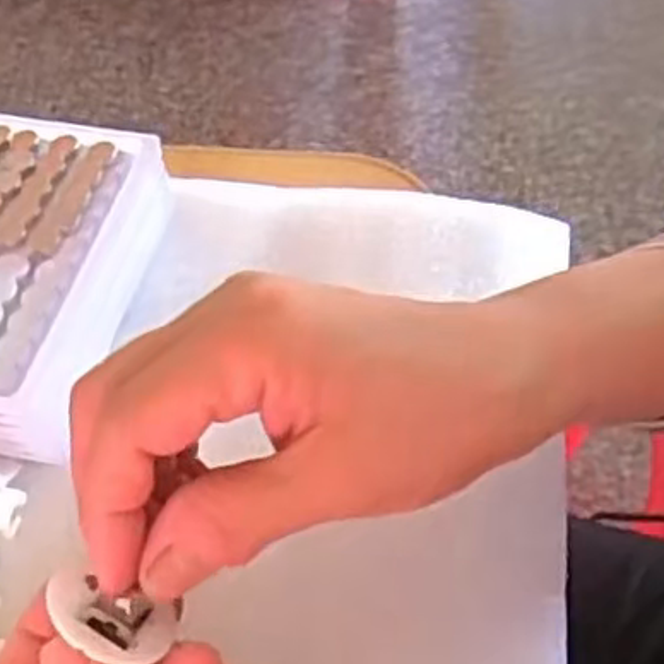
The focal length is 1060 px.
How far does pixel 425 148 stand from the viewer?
1.52 metres

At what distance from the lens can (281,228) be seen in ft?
1.41

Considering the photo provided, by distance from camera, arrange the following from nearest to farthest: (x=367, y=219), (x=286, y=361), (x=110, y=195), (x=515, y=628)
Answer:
(x=286, y=361) < (x=515, y=628) < (x=110, y=195) < (x=367, y=219)

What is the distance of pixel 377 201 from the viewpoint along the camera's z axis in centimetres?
43.5

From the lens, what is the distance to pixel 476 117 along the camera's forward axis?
1558 mm

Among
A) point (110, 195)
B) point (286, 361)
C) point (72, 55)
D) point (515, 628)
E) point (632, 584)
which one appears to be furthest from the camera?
point (72, 55)

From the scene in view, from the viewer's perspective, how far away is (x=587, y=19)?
5.643ft

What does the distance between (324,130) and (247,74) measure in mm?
174

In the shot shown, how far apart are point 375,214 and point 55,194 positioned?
12.7cm

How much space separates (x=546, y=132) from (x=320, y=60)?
0.37 metres

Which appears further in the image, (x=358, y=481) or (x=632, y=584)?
(x=632, y=584)

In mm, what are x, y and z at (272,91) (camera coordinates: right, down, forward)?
(-90, -362, 1610)

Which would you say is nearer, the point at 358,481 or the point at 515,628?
the point at 358,481

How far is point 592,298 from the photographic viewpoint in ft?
0.97

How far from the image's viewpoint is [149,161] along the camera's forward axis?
0.41 metres

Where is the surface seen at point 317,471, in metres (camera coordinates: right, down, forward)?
(-0.003, 0.032, 0.244)

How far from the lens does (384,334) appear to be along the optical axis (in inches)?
10.04

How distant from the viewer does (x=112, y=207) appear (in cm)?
38.9

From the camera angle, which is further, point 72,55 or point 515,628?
point 72,55

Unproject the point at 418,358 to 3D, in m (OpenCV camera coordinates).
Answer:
(0.020, 0.006, 0.254)

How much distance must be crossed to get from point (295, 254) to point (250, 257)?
0.02 meters

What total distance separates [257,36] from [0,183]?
136.4 centimetres

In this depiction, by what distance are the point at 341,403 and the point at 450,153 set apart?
131.0cm
